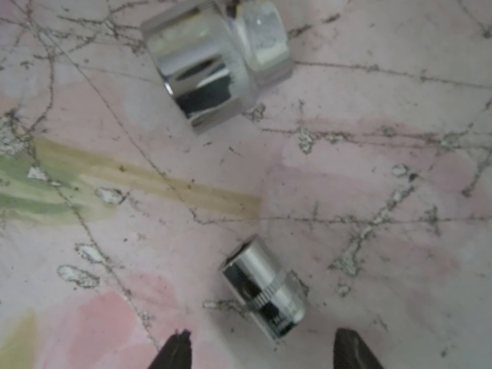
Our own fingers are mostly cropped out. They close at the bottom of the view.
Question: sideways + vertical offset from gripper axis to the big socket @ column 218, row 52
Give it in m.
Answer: left: 0.011, up: 0.074

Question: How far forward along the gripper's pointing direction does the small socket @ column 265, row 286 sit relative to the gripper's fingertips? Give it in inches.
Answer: 0.3

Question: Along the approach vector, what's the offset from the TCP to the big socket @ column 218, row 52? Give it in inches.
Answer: 0.8

